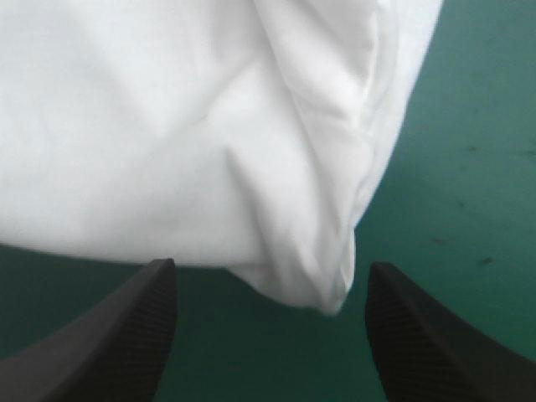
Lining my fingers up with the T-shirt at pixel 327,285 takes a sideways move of 19 millimeters to the right.
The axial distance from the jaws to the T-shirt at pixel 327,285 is 19 millimeters.
